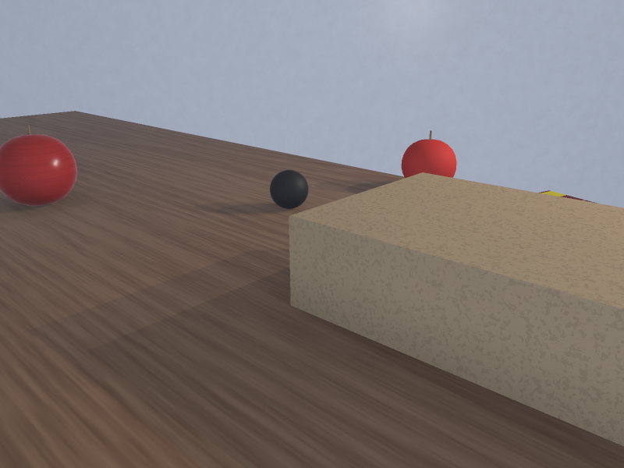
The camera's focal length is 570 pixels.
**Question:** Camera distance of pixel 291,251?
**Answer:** Around 36.4 centimetres.

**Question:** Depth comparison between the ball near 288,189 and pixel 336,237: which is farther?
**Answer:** The ball near 288,189.

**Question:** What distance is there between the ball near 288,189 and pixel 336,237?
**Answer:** Somewhere around 23.8 centimetres.

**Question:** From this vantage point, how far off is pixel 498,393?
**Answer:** Approximately 28.5 centimetres.

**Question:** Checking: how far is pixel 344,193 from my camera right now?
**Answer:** It's roughly 64.4 centimetres from the lens.

